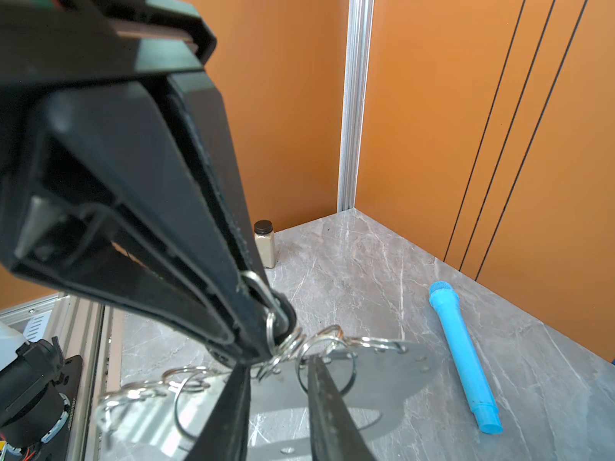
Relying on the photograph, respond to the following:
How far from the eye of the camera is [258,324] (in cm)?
7.6

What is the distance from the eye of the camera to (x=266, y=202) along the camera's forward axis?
74.2 cm

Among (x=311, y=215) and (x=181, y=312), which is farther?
(x=311, y=215)

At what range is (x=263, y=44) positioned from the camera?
0.57 meters

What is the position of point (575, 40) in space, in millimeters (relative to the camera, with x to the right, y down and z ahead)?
(371, -249, 400)

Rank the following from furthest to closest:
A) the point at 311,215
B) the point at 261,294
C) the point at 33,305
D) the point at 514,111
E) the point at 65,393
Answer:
the point at 311,215 → the point at 33,305 → the point at 514,111 → the point at 65,393 → the point at 261,294

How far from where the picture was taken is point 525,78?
0.45m

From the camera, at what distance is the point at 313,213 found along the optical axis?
85.7 cm

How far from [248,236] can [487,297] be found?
25.09 inches

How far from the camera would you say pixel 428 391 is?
1.349 ft

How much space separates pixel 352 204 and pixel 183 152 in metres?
0.85

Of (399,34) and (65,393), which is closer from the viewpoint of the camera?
(65,393)

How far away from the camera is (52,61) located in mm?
38

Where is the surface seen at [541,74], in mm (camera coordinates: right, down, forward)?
(357, -226, 437)

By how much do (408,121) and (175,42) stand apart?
2.198 ft

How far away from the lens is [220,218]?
0.07 meters

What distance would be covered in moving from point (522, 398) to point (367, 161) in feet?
1.90
